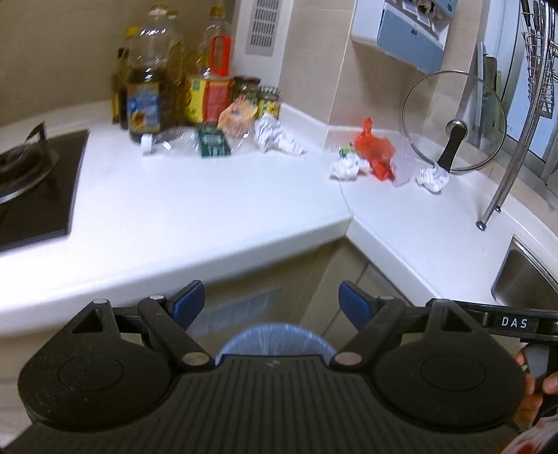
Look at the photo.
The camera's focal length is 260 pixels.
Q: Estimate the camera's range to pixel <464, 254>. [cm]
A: approximately 34.8 cm
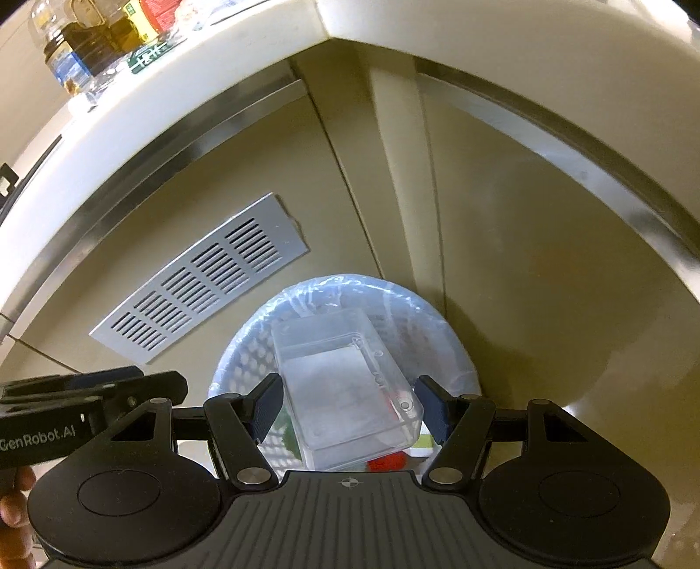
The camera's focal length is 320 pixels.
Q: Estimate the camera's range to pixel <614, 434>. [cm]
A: approximately 14.5 cm
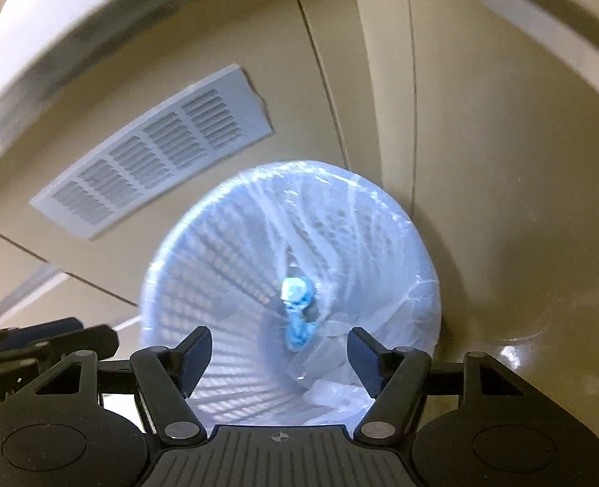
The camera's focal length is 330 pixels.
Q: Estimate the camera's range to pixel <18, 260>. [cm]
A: approximately 28.1 cm
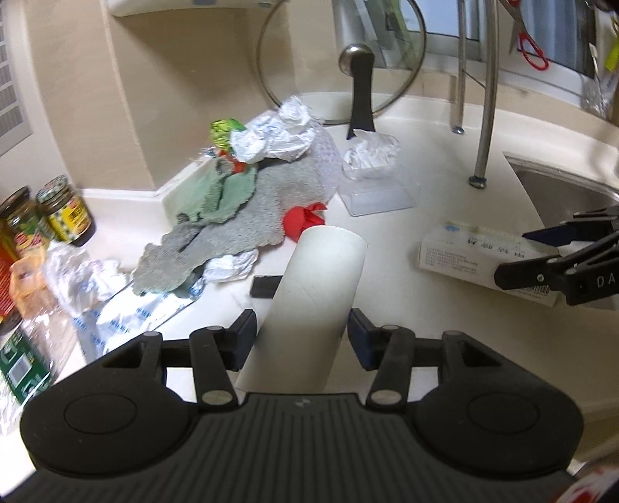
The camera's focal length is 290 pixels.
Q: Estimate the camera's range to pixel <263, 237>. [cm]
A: approximately 25.2 cm
